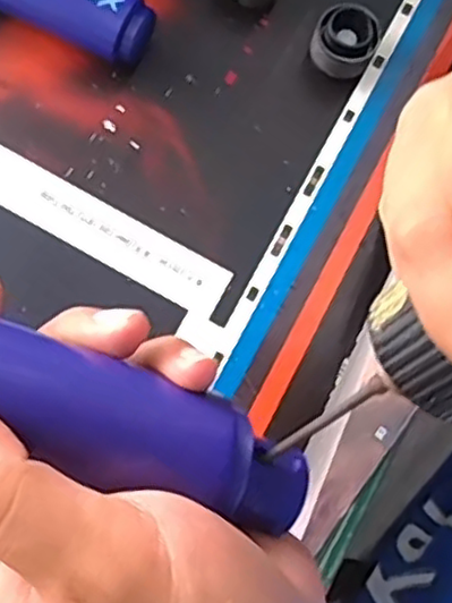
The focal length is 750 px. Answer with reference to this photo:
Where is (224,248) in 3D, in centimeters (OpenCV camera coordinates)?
(-0.1, -2.4, 33.1)

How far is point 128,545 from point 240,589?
0.092ft

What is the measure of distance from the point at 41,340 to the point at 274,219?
159mm

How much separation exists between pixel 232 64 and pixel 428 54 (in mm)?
94

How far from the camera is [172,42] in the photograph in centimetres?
34.6

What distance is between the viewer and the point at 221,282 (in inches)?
12.93

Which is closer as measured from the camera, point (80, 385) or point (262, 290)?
point (80, 385)

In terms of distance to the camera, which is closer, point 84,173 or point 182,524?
point 182,524

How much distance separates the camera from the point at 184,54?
34.7 cm

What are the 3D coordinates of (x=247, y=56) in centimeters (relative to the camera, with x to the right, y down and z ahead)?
(1.0, -11.8, 35.3)

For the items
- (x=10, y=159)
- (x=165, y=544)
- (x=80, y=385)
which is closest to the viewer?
(x=165, y=544)

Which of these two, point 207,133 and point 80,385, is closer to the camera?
point 80,385

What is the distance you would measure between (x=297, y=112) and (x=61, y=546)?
0.798ft

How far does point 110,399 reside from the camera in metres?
0.205

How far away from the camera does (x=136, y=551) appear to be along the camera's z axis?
16.8 centimetres

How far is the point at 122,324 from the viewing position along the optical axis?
0.209 m

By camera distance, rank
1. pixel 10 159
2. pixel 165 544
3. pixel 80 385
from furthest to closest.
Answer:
pixel 10 159 > pixel 80 385 > pixel 165 544

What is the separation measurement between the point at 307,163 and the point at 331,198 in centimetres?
2.0

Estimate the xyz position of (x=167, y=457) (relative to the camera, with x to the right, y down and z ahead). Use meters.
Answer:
(-0.016, 0.041, 0.203)

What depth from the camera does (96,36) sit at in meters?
0.322

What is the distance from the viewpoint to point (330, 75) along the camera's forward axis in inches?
13.67

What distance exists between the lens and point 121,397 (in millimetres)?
206

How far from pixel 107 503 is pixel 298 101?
0.234m
